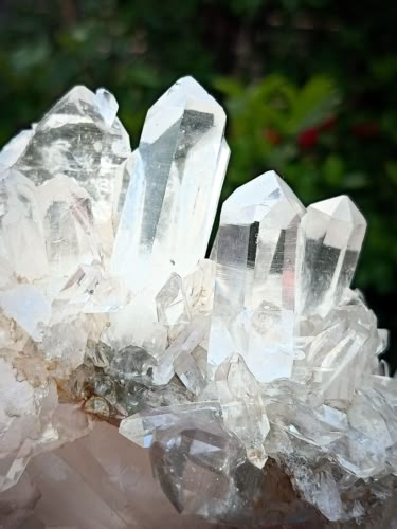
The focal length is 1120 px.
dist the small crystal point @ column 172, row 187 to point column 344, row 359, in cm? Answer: around 5.0 cm
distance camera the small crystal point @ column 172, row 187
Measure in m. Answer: around 0.230 m
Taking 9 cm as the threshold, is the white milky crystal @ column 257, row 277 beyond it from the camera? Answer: yes
